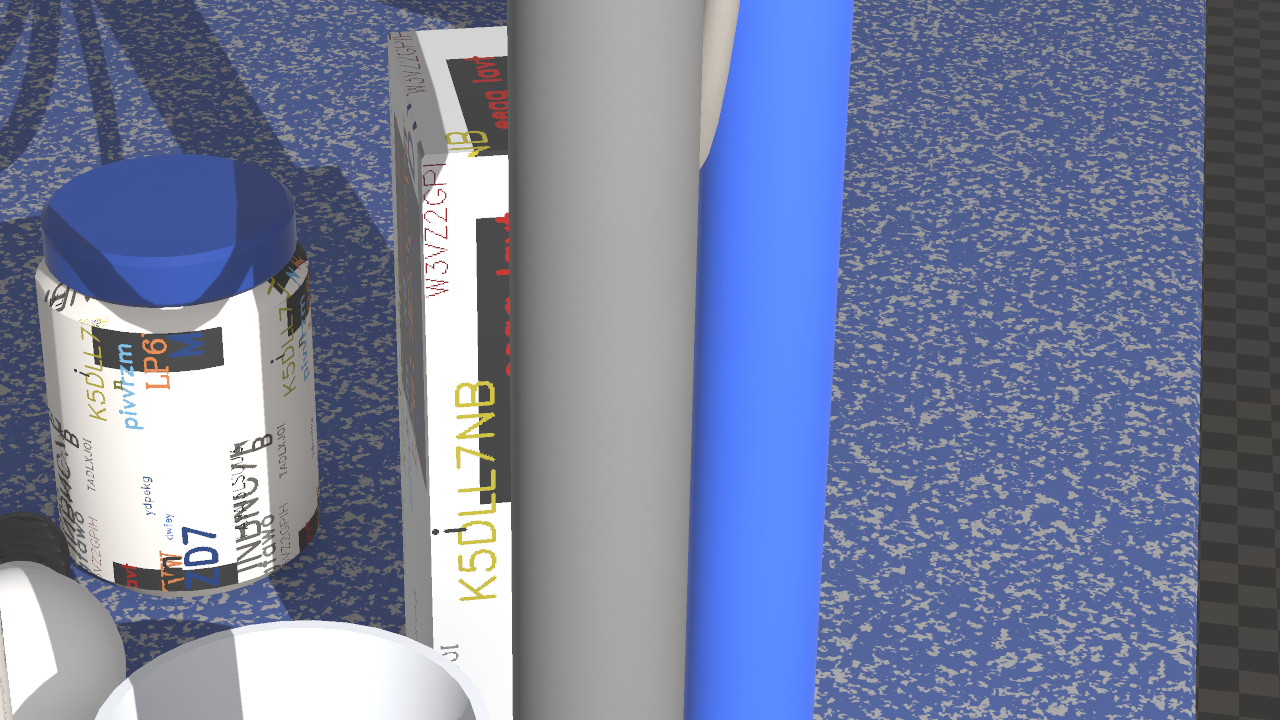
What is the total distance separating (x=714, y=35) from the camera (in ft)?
1.381

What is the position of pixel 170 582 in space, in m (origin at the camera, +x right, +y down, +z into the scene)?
(-0.130, 0.062, 0.766)

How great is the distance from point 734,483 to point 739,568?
2.0 centimetres

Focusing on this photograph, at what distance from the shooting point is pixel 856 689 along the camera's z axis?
0.743 metres

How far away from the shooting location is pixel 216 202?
752mm

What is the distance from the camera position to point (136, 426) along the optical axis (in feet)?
2.437

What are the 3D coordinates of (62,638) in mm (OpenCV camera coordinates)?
(-142, 68, 679)

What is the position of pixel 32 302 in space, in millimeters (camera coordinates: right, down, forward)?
(-204, -19, 929)

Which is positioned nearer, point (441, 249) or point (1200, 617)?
point (441, 249)

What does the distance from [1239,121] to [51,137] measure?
2022mm

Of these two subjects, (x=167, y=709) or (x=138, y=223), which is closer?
(x=167, y=709)

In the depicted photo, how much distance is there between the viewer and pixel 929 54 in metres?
1.130

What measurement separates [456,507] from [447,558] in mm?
13

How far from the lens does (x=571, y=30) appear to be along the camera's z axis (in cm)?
30.4

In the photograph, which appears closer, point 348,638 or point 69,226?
point 348,638

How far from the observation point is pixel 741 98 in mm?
518

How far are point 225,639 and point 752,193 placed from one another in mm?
167

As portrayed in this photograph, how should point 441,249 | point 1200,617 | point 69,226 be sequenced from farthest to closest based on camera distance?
1. point 1200,617
2. point 69,226
3. point 441,249

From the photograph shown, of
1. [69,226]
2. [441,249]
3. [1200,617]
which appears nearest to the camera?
[441,249]

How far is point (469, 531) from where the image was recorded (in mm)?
618

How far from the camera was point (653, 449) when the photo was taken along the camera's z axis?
33.2cm

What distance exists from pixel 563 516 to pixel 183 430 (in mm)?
423

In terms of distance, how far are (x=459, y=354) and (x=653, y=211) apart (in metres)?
0.283
